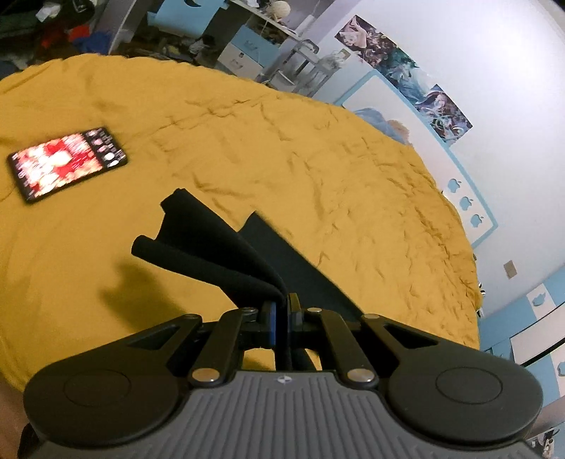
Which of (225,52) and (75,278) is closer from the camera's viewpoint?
(75,278)

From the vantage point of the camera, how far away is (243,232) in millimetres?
373

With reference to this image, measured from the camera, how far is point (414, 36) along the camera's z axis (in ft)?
4.623

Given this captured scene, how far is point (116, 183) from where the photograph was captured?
26.9cm

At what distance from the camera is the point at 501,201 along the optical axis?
1590 mm

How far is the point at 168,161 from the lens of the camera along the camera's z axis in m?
0.347

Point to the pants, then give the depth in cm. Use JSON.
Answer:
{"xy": [226, 243], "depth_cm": 13.9}

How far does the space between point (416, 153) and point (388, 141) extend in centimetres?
31.5

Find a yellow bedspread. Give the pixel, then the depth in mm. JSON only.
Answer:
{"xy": [282, 141], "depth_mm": 620}

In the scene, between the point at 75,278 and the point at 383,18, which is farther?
the point at 383,18

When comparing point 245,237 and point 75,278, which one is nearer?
point 75,278

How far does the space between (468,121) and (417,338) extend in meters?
2.170

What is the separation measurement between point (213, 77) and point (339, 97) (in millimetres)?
1630

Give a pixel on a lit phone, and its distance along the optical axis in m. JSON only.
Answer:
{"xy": [67, 162], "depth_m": 0.218}

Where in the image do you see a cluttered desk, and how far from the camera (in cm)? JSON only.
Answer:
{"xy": [247, 31], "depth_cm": 152.8}

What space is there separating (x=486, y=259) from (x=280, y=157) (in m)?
2.199

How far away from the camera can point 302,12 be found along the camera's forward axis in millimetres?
1496

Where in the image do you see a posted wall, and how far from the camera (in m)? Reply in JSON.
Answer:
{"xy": [423, 88], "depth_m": 1.565}

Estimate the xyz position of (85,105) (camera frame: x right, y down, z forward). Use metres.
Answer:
(-0.283, -0.183, 0.259)

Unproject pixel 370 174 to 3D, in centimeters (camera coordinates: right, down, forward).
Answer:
(36.3, -25.2, 105.7)

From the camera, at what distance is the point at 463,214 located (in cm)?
172.8

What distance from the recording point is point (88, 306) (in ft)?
0.593
